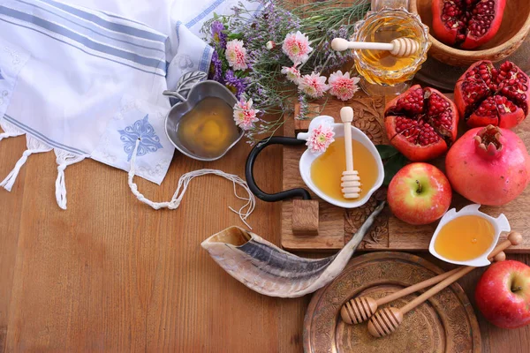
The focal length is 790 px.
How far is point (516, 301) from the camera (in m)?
0.823
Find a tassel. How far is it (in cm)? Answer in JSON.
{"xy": [185, 185], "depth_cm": 93.3}
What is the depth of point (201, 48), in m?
0.913
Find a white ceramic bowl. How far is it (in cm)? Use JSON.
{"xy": [314, 156], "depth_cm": 87.5}
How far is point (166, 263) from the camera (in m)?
0.922
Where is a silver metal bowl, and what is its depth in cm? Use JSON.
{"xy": [189, 105], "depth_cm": 91.7}
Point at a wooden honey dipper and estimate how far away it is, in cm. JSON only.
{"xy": [372, 304], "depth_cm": 85.3}
